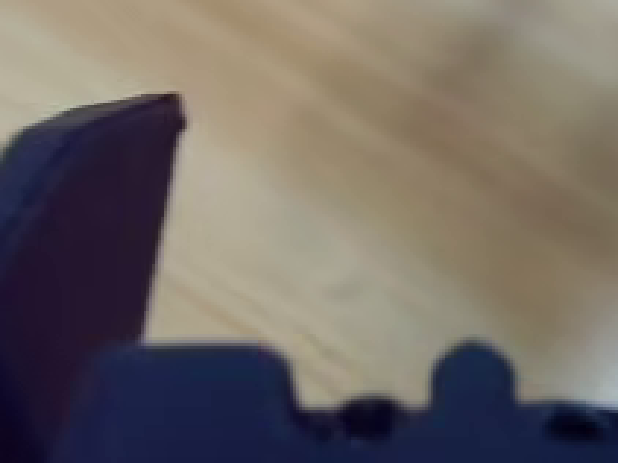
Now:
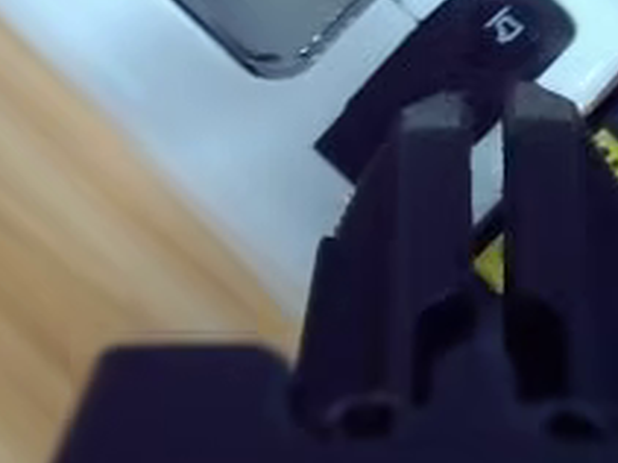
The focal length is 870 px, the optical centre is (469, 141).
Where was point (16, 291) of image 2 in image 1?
out of view
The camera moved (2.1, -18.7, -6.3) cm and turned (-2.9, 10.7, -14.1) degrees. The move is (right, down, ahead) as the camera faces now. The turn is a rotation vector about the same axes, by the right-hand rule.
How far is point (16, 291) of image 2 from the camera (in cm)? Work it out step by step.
Match in image 1: out of view, so can't triangulate
Depth ≈ 34.1 cm
